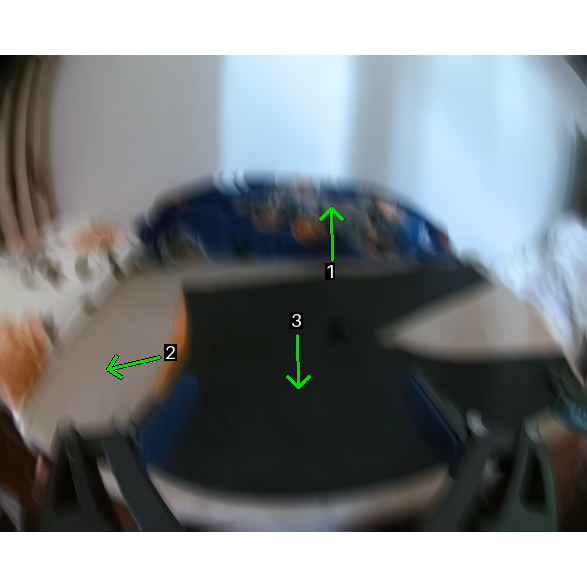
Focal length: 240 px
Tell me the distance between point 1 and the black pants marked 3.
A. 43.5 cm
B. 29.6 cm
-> A
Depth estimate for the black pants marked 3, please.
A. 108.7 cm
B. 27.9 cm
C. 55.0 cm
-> B
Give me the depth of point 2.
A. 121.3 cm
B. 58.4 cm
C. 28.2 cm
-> C
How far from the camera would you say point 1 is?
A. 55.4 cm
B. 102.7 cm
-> A
